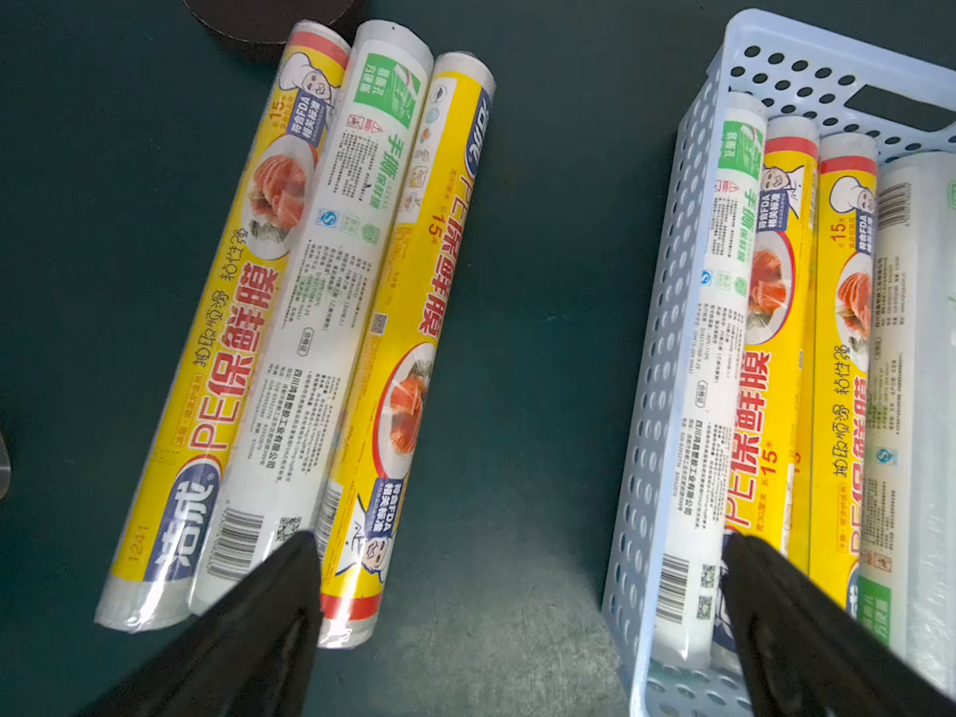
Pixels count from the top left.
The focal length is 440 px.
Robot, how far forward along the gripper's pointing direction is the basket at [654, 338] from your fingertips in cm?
Approximately 15.9 cm

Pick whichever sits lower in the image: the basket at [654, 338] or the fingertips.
The fingertips

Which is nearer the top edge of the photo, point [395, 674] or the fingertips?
The fingertips

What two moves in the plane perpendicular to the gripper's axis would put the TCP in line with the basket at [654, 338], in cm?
Right by 7.2 cm, down by 3.9 cm

